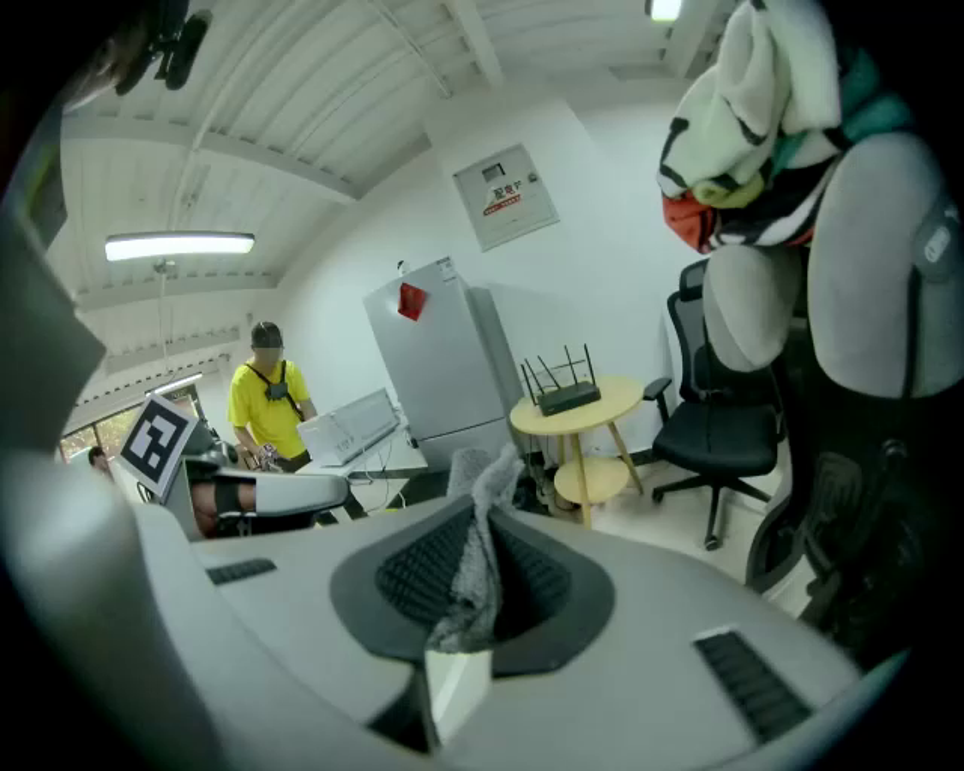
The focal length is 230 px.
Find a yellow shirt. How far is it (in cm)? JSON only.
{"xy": [273, 422], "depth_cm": 121.2}
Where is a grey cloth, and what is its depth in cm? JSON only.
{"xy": [484, 475], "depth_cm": 11.4}
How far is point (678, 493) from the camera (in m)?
0.969
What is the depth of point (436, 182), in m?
1.303
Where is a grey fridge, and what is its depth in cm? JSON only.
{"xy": [449, 365], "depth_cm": 112.2}
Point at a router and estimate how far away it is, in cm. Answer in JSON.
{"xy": [564, 398], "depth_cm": 90.2}
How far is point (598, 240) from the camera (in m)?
1.075
